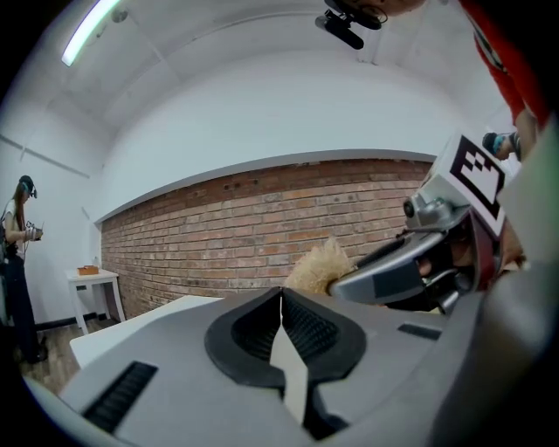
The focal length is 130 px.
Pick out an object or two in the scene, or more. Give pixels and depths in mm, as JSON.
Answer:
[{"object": "scrubber", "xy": [319, 267], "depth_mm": 112}]

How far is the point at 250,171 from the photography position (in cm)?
77.2

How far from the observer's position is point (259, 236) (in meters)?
0.71

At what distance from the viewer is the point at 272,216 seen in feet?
2.36

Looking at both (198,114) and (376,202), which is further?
(198,114)

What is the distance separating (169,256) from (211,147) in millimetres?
795

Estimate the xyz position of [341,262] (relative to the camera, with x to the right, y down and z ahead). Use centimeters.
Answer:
(5.7, 3.6, 11.2)

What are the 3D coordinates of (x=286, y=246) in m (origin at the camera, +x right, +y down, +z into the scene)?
(0.036, 0.124, 0.690)

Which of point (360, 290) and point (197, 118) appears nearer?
point (360, 290)

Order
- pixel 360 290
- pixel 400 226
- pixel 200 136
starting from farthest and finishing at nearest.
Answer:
1. pixel 200 136
2. pixel 400 226
3. pixel 360 290

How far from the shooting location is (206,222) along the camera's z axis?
76.5 cm

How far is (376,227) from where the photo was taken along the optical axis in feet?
2.12

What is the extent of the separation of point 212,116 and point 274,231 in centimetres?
92.4

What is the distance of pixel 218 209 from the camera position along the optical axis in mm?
765

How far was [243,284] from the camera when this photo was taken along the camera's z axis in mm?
692

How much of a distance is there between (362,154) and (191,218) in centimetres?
112.6

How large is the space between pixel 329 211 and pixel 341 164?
312 millimetres

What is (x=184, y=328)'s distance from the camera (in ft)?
0.15
